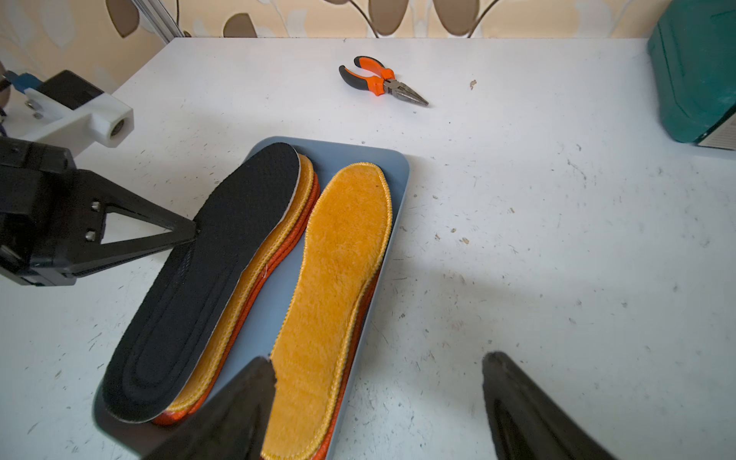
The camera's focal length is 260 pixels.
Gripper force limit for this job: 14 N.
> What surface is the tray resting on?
The tray is resting on a white, slightly marked tabletop.
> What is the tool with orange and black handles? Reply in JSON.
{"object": "pliers"}
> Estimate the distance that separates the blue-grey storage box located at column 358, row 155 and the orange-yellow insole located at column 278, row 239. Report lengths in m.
0.116
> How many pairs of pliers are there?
One pair
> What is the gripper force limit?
The gripper force limit is 14 N.
